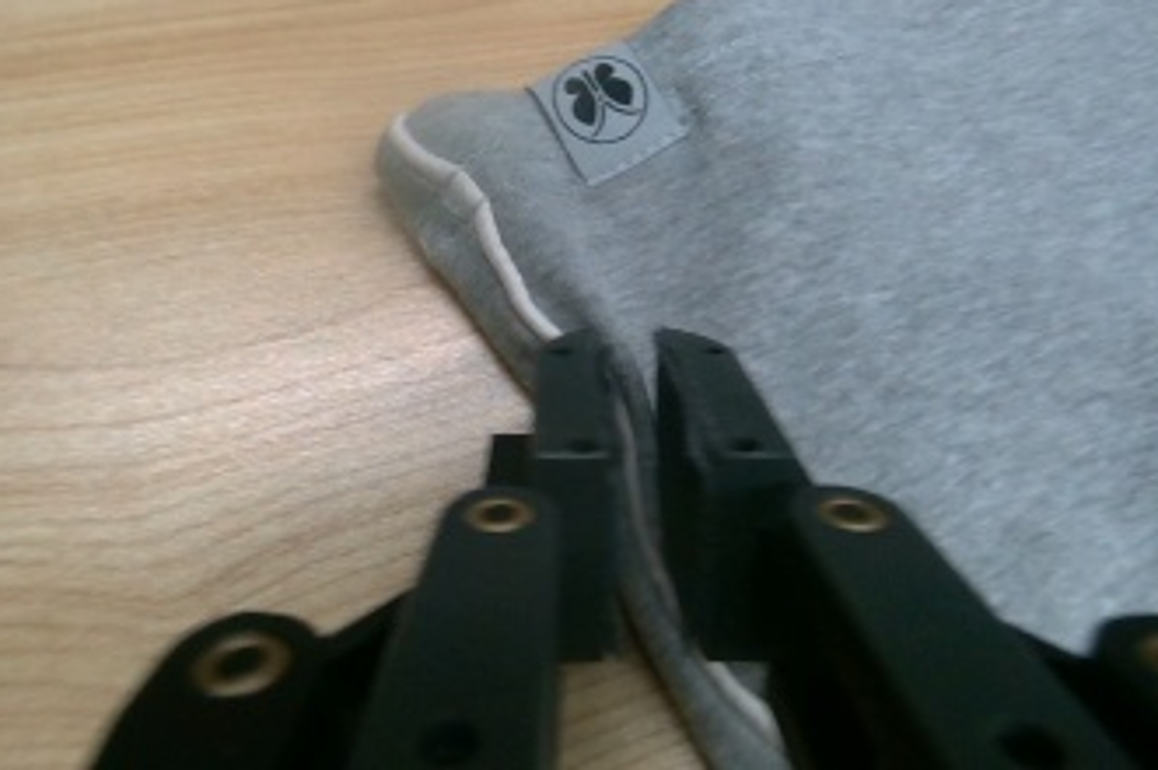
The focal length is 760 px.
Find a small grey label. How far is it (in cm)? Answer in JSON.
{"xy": [610, 99], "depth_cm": 11.5}
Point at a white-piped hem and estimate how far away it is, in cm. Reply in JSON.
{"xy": [512, 288], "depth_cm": 9.7}
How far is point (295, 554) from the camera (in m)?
0.103
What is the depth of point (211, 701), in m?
0.055
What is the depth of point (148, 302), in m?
0.113
